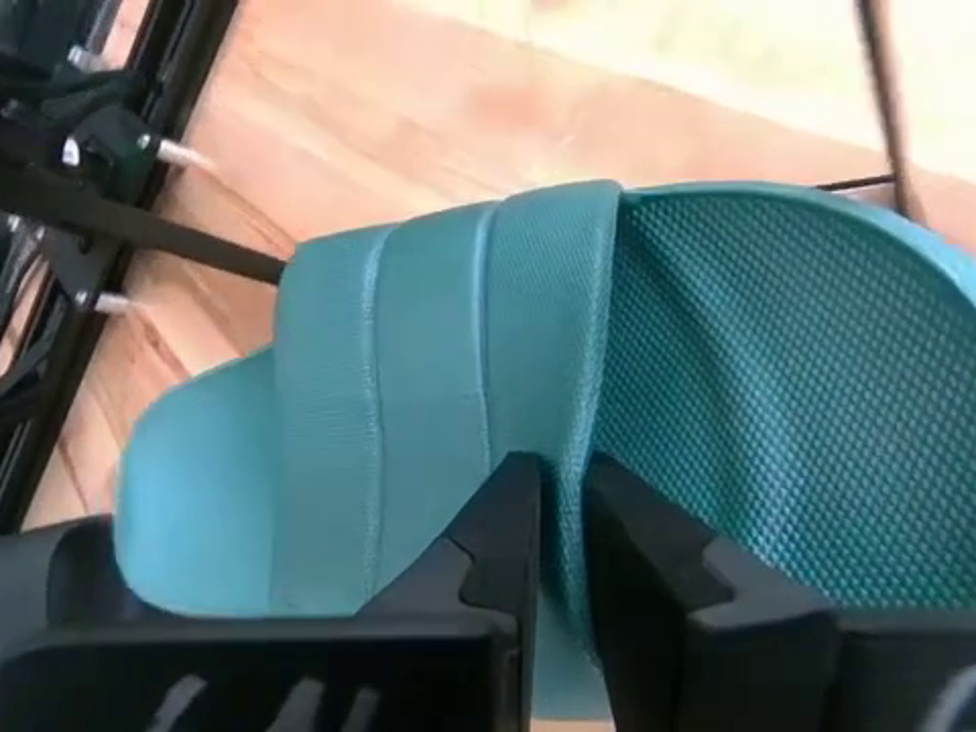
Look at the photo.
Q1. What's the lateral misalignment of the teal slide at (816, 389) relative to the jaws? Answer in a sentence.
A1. Taken left-right from the claw, the teal slide at (816, 389) is located 1.4 in right.

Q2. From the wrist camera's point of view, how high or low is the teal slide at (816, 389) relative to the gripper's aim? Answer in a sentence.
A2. Relative to where the jaws point in the wrist view, the teal slide at (816, 389) is 0.7 in up.

